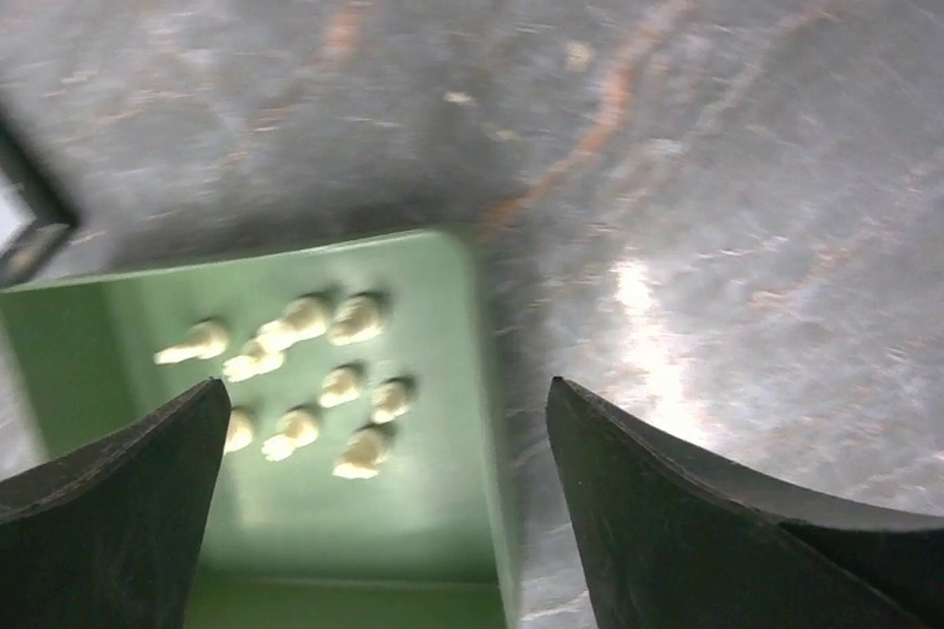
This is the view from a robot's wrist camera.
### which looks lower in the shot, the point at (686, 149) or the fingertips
the fingertips

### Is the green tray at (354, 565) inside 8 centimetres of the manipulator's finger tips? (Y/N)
N

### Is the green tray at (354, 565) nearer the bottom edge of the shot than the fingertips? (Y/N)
Y

